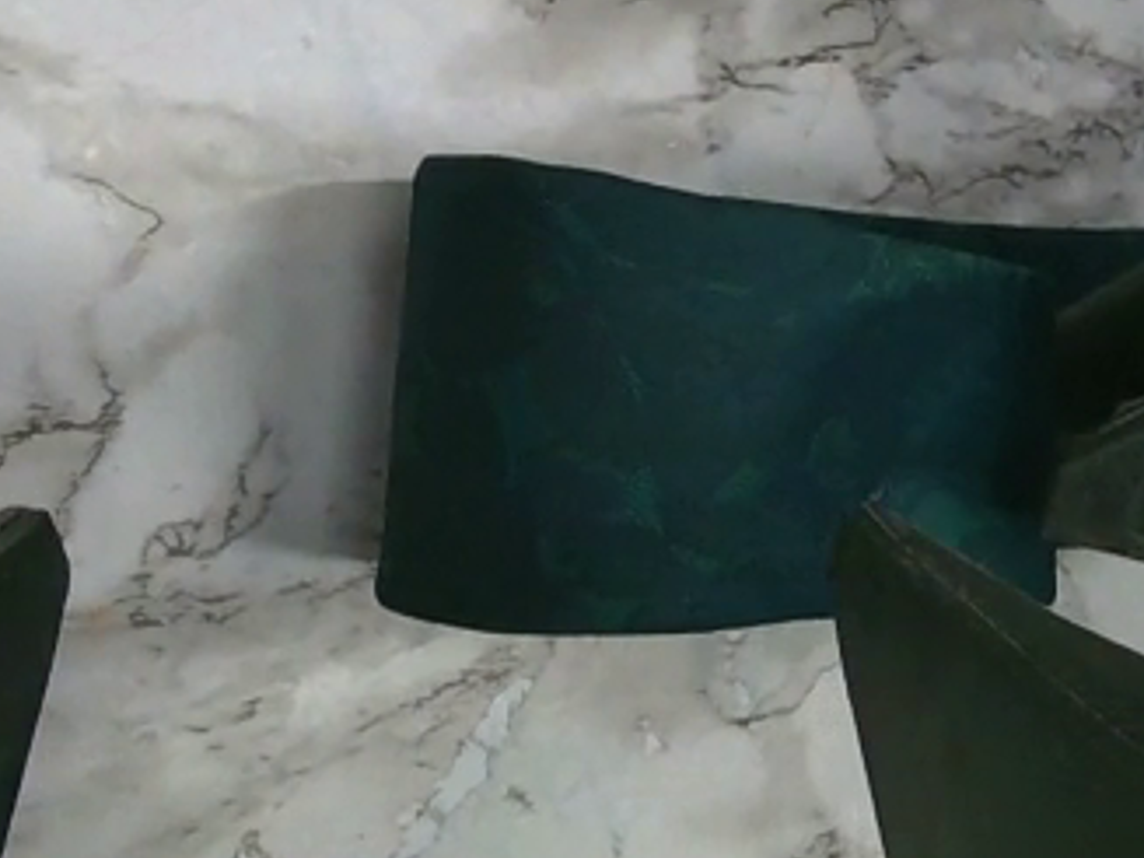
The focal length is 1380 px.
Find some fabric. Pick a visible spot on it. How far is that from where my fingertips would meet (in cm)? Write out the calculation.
Where the fingertips would meet: pixel (446, 541), depth ≈ 14.9 cm
Fabric: pixel (655, 386), depth ≈ 18.5 cm
Ahead = object depth - fingertip depth = 18.5 - 14.9 = 3.6 cm
Right of the fingertips ≈ 2.7 cm
Down from the fingertips ≈ -1.6 cm
Distance = √(ahead² + right² + down²) = √(3.6² + 2.7² + (-1.6)²) = 4.8 cm
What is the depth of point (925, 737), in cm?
11.9
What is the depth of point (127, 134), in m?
0.198
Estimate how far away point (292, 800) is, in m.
0.216
